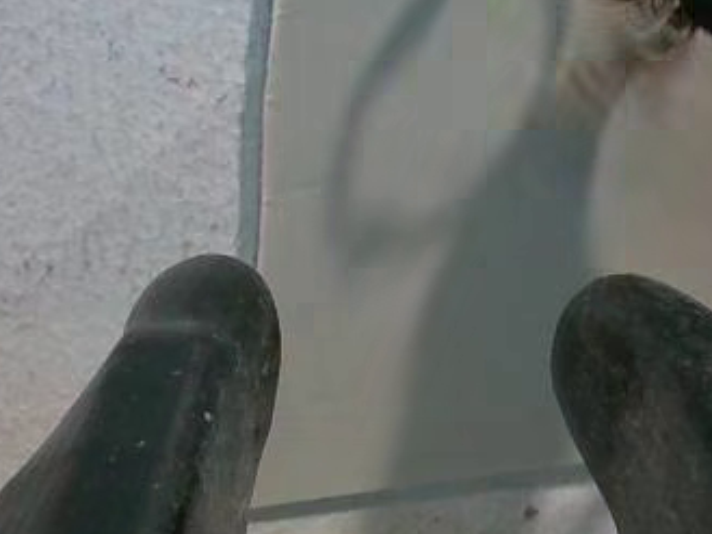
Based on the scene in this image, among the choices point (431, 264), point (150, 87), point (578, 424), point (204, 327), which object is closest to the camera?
point (204, 327)

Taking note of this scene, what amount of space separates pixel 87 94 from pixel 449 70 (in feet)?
0.24

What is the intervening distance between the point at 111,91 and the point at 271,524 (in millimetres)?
114

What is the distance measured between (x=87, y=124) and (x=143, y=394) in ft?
0.38

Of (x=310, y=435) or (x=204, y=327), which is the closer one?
(x=204, y=327)

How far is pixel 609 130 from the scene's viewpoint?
20.3 centimetres

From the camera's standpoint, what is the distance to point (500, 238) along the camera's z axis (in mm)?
207

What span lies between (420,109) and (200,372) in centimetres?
12.6

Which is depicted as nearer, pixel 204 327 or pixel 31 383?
pixel 204 327

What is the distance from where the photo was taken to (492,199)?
20.2 centimetres

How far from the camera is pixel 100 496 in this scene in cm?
6.2

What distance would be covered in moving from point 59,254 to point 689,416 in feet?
0.46

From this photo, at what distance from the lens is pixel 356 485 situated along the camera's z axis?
0.739ft

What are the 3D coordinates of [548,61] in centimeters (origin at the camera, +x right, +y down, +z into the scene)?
(4.2, -4.5, 19.2)

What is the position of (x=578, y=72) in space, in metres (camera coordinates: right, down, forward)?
(0.050, -0.043, 0.195)

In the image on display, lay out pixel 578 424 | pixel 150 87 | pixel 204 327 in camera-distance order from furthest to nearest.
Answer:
1. pixel 150 87
2. pixel 578 424
3. pixel 204 327

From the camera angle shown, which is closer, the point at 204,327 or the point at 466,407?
the point at 204,327

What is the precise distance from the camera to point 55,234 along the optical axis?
0.18m

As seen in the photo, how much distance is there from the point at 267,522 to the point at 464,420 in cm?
5.5

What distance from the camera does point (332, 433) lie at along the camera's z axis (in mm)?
216

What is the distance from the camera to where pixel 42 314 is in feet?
0.60

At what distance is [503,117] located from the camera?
0.638 feet

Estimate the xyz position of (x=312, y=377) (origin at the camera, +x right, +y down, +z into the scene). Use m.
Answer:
(-0.010, 0.026, 0.208)
